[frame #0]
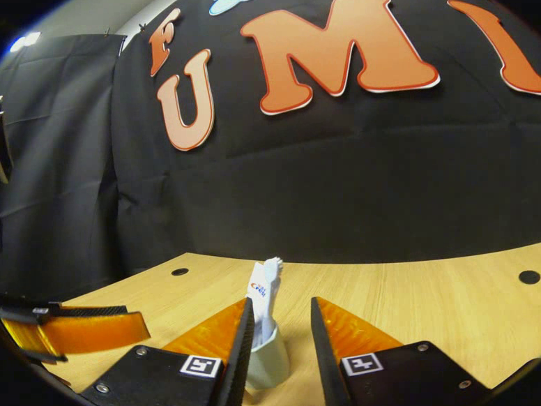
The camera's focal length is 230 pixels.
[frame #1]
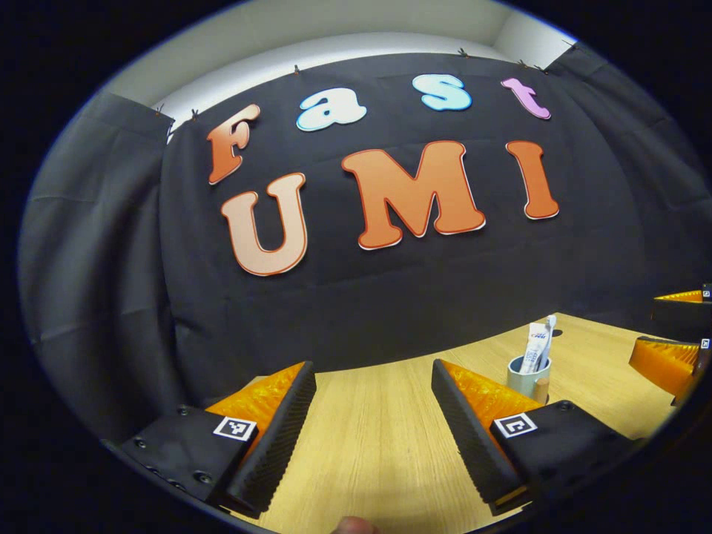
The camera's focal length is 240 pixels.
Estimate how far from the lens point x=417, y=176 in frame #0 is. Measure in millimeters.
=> From the look of it, point x=417, y=176 in frame #0 is 329 mm from the camera.
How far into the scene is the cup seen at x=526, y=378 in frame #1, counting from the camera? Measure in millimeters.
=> The scene depth at the cup seen at x=526, y=378 in frame #1 is 280 mm.
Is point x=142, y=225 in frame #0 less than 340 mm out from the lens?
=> Nope.
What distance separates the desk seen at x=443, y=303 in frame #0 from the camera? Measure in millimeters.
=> The scene depth at the desk seen at x=443, y=303 in frame #0 is 216 mm.
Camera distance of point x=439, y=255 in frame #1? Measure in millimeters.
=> The estimated depth of point x=439, y=255 in frame #1 from the camera is 600 mm.
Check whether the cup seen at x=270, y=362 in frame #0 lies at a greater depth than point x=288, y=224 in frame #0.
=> Nope.
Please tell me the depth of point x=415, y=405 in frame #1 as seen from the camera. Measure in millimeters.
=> In camera coordinates, point x=415, y=405 in frame #1 has a depth of 428 mm.
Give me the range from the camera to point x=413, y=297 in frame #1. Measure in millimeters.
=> Point x=413, y=297 in frame #1 is at a depth of 607 mm.
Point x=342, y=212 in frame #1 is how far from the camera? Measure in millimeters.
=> The scene depth at point x=342, y=212 in frame #1 is 623 mm.
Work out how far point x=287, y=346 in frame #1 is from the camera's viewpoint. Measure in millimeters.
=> The depth of point x=287, y=346 in frame #1 is 637 mm.
